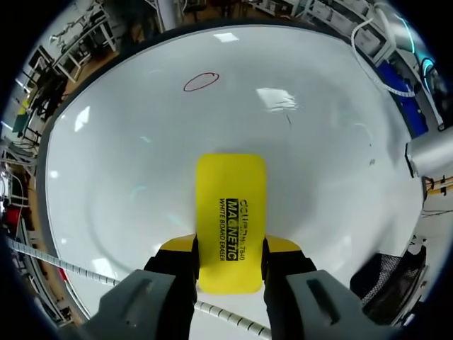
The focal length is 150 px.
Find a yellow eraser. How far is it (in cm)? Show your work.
Position in the image: (230, 178)
Opposite edges: (196, 223), (265, 223)
Size in pixels = 265 - 196 = 69 px
True size ≈ 4.6 cm
Depth = focal length × true size / size in pixels = 150 × 4.6 / 69 = 10.0 cm
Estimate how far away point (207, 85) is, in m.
0.150
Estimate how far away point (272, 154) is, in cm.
13.5
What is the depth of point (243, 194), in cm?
9.7
